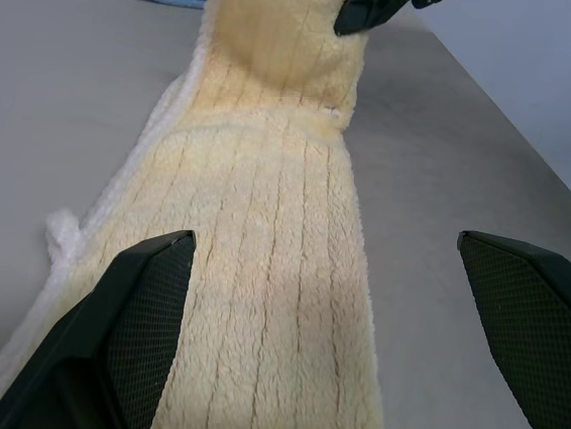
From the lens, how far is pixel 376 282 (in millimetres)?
165

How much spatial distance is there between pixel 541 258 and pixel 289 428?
3.22 inches

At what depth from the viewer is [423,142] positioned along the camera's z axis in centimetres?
25.7

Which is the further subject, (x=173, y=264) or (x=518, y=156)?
(x=518, y=156)

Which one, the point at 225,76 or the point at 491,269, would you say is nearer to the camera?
the point at 491,269

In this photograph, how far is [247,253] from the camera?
158 millimetres

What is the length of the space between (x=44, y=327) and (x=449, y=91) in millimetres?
323

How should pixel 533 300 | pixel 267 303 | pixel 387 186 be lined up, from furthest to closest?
1. pixel 387 186
2. pixel 267 303
3. pixel 533 300

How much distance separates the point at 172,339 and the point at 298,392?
5.4 centimetres

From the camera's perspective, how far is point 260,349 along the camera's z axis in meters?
0.130

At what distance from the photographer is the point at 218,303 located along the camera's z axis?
0.454ft

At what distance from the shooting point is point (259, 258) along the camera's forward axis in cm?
15.7

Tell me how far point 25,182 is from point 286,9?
0.157 m

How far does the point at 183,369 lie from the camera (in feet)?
0.394

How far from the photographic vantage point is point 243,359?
0.126 metres

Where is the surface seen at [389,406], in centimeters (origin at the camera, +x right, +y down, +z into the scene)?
(3.4, 6.2, 12.8)

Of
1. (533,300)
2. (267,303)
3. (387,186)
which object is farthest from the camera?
(387,186)

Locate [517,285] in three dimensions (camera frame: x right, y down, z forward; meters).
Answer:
(0.046, 0.014, 0.079)

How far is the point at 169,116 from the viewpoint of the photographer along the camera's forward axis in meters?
0.224

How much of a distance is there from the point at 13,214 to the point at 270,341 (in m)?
0.118

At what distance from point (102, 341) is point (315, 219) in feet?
0.426

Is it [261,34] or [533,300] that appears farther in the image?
[261,34]

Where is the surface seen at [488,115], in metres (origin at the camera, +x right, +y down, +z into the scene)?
(0.158, -0.077, 0.306)
